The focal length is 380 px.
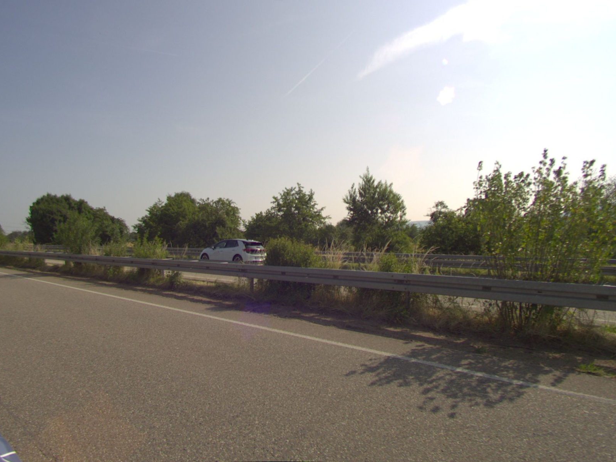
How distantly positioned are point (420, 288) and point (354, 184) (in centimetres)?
3755

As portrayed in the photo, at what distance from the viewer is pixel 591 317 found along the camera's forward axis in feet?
17.5

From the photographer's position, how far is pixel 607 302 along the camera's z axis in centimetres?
497

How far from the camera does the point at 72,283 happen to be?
11924 mm

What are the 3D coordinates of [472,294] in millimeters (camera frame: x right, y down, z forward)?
(2418, 911, 5875)

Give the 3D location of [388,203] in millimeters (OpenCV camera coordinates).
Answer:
(8171, -2710, 39834)

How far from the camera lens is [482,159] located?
610 cm

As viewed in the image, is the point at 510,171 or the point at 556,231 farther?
the point at 510,171

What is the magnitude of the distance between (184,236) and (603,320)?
4032 cm

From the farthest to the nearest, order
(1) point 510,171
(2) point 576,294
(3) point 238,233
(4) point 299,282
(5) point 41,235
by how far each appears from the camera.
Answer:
(5) point 41,235 → (3) point 238,233 → (4) point 299,282 → (1) point 510,171 → (2) point 576,294

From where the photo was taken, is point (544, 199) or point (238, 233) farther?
point (238, 233)

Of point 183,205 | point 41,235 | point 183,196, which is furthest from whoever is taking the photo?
point 41,235

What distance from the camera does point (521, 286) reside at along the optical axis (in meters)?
5.52

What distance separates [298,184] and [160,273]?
28.9 m

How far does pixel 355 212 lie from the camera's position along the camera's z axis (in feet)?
133

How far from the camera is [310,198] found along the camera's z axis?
126 feet

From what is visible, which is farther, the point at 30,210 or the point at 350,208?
the point at 30,210

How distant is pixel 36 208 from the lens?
66.2 metres

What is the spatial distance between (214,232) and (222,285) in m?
30.9

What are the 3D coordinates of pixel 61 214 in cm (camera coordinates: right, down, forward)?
(-4563, -296, 6791)

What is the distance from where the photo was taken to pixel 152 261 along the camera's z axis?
11.4 metres

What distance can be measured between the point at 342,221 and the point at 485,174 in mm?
36806

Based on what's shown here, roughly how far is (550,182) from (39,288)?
12627mm
